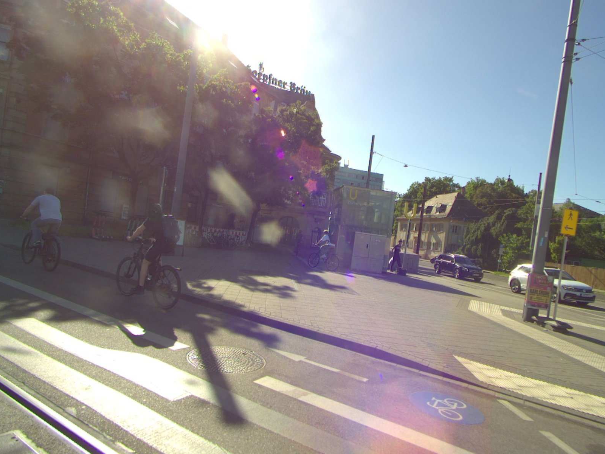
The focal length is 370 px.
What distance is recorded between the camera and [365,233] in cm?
1936

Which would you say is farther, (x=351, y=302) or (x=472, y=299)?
(x=472, y=299)

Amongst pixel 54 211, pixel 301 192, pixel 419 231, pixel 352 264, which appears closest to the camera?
pixel 54 211

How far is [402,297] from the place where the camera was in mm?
10948

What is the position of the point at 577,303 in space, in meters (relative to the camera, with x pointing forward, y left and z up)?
(18.31, -13.92, -3.69)

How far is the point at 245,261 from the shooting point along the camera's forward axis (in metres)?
15.6

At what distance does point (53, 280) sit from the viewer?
299 inches

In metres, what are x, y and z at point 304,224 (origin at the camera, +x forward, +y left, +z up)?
(49.56, -0.26, 0.30)

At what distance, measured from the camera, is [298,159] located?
28.6m

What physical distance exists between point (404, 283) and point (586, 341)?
7.06 meters

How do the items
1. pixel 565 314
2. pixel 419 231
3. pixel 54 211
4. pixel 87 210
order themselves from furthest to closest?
1. pixel 419 231
2. pixel 87 210
3. pixel 565 314
4. pixel 54 211

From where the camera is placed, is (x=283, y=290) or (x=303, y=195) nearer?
(x=283, y=290)

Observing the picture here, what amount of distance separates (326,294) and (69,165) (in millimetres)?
22535

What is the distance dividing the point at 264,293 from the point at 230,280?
5.48 ft

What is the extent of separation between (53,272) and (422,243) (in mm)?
67477

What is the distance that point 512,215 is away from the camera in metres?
51.8

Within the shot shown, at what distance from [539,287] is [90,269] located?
11.4 meters

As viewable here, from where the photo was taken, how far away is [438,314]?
8878mm

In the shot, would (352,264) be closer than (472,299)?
No

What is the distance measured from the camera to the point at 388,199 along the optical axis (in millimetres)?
19462

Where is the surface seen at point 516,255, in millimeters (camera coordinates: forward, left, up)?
(47202, -27633, -3510)

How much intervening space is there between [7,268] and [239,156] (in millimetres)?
26252

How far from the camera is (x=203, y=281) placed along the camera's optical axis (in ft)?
30.0
